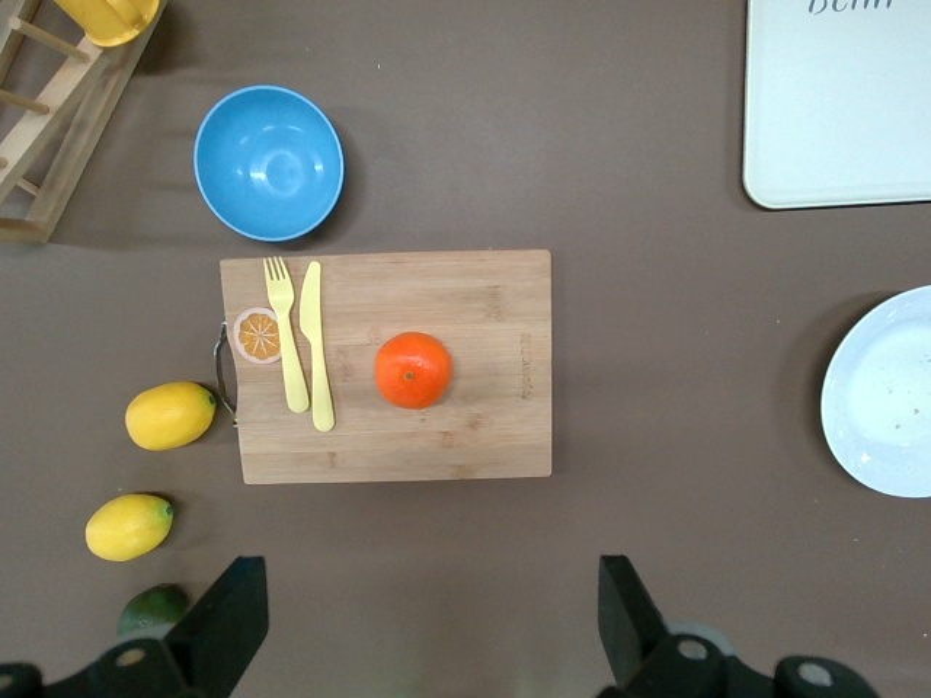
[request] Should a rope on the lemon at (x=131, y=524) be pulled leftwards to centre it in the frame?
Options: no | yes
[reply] no
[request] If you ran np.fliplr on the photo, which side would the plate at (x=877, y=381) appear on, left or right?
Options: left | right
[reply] left
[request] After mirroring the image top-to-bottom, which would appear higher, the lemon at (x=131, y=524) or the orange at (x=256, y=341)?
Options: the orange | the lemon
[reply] the lemon
